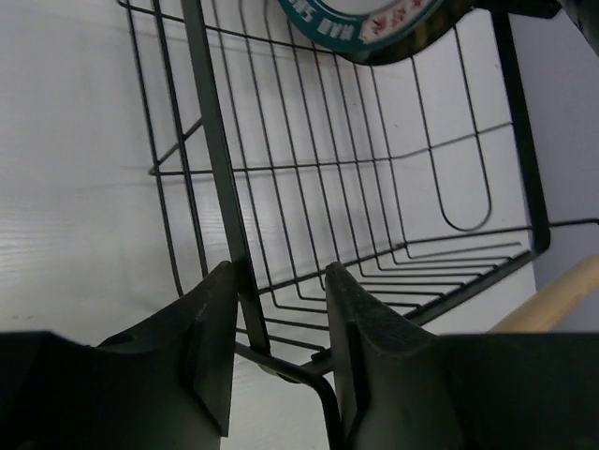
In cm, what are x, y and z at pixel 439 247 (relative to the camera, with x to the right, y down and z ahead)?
(18.5, 2.4, 49.2)

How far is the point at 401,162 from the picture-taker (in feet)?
1.533

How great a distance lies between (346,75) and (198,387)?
41.1 cm

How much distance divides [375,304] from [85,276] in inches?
8.40

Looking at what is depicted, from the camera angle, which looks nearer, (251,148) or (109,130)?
(109,130)

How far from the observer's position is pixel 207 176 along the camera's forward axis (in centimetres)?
30.1

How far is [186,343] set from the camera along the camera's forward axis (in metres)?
0.081

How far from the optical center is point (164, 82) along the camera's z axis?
28.9 cm

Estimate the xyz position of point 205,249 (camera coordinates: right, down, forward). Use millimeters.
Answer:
(-77, 16, 291)

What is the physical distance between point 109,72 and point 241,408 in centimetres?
27.5

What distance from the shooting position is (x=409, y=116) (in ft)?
1.614

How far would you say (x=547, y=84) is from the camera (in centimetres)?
68.9

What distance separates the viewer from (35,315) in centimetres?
21.9

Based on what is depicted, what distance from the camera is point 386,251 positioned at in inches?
16.52

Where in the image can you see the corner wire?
(216,141)

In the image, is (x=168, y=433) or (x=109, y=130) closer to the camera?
(x=168, y=433)

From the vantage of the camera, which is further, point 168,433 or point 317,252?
point 317,252

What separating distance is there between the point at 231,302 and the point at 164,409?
62mm
